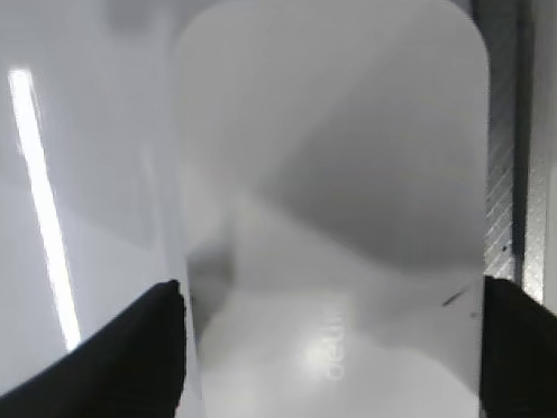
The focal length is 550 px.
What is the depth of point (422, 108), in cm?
10.1
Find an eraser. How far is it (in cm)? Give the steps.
Position in the image: (330, 175)
Opposite edges: (188, 241), (484, 240)
Size in the image = √((484 − 188)² + (241 − 240)²) = 296 px
Actual size ≈ 5.8 cm
Depth = focal length × actual size ÷ size in the image = 550 × 5.8 ÷ 296 = 10.8 cm
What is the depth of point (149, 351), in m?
0.10
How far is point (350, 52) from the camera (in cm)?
10.0
